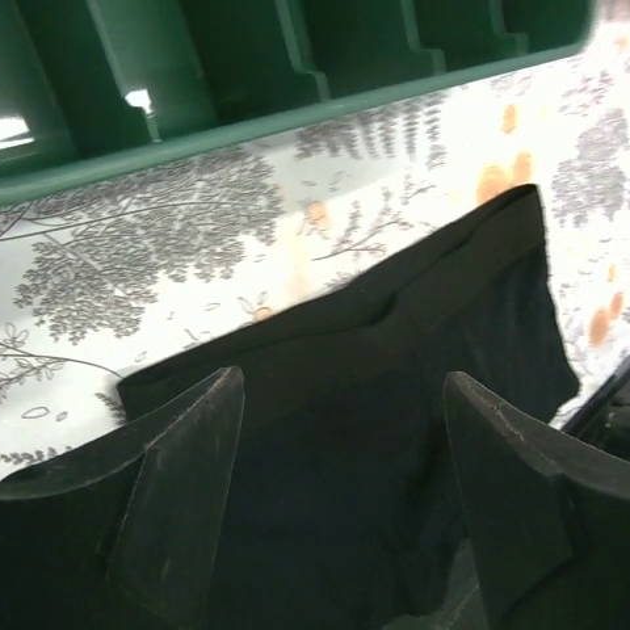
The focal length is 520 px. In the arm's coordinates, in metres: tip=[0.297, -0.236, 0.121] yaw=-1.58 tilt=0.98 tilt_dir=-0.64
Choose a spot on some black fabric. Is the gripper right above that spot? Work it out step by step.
Black fabric: at (344, 525)
Spot straight below the gripper: (186, 334)
Gap right in the picture ≈ 0.092 m
Gap up in the picture ≈ -0.125 m
Picture right, in the arm's axes = (cos(yaw), sin(yaw)) = (cos(-1.58), sin(-1.58)) = (-0.009, -1.000)
Picture up, in the arm's axes = (-sin(yaw), cos(yaw)) = (1.000, -0.009)
Move = gap right × picture right + gap up × picture up = 0.092 × (-0.009, -1.000) + (-0.125) × (1.000, -0.009) = (-0.126, -0.091) m
Target = tip + move = (0.297, -0.236) + (-0.126, -0.091) = (0.171, -0.327) m
Distance to move = √((-0.126)² + (-0.091)²) = 0.155 m
Lined up (within 0.02 m)? 0.155 ≥ 0.02, so no
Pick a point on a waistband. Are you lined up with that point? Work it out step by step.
Waistband: at (337, 340)
Spot straight below the gripper: (186, 334)
Gap right in the picture ≈ 0.085 m
Gap up in the picture ≈ -0.012 m
Picture right, in the arm's axes = (cos(yaw), sin(yaw)) = (cos(-1.58), sin(-1.58)) = (-0.009, -1.000)
Picture up, in the arm's axes = (-sin(yaw), cos(yaw)) = (1.000, -0.009)
Move = gap right × picture right + gap up × picture up = 0.085 × (-0.009, -1.000) + (-0.012) × (1.000, -0.009) = (-0.013, -0.085) m
Target = tip + move = (0.297, -0.236) + (-0.013, -0.085) = (0.284, -0.321) m
Distance to move = √((-0.013)² + (-0.085)²) = 0.086 m
Lined up (within 0.02 m)? 0.086 ≥ 0.02, so no
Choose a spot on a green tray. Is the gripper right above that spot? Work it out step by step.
Green tray: at (63, 95)
Spot straight below the gripper: (186, 334)
Gap right in the picture ≈ -0.047 m
Gap up in the picture ≈ 0.090 m
Picture right, in the arm's axes = (cos(yaw), sin(yaw)) = (cos(-1.58), sin(-1.58)) = (-0.009, -1.000)
Picture up, in the arm's axes = (-sin(yaw), cos(yaw)) = (1.000, -0.009)
Move = gap right × picture right + gap up × picture up = -0.047 × (-0.009, -1.000) + 0.090 × (1.000, -0.009) = (0.090, 0.046) m
Target = tip + move = (0.297, -0.236) + (0.090, 0.046) = (0.387, -0.190) m
Distance to move = √(0.090² + 0.046²) = 0.101 m
Lined up (within 0.02 m)? 0.101 ≥ 0.02, so no
